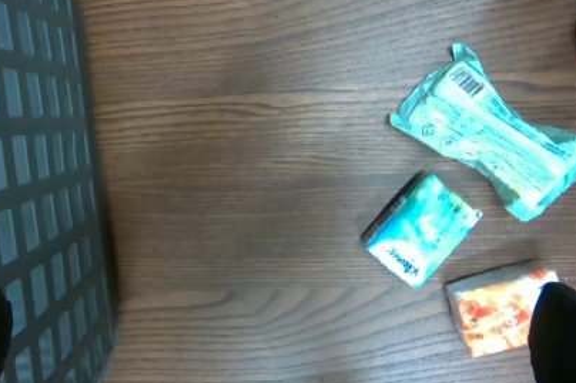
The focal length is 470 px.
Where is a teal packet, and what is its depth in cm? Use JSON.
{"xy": [532, 158], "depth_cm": 31.9}
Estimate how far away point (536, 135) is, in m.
0.32
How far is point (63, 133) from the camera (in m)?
0.31
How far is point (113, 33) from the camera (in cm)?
38.5
